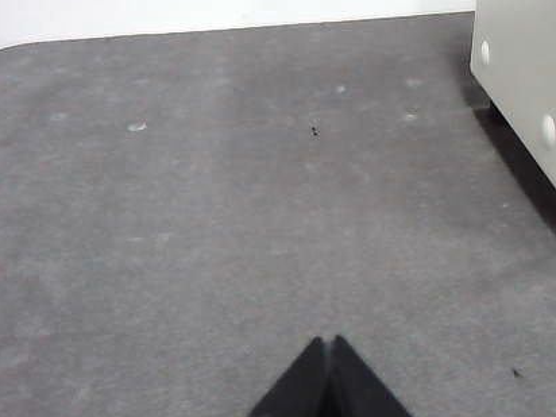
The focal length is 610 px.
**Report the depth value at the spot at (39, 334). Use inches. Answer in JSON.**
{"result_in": 12.3}

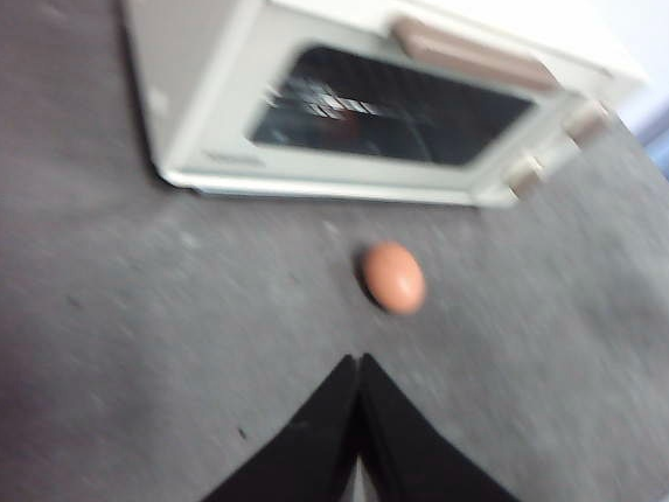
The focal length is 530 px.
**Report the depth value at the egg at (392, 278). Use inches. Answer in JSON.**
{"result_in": 16.1}

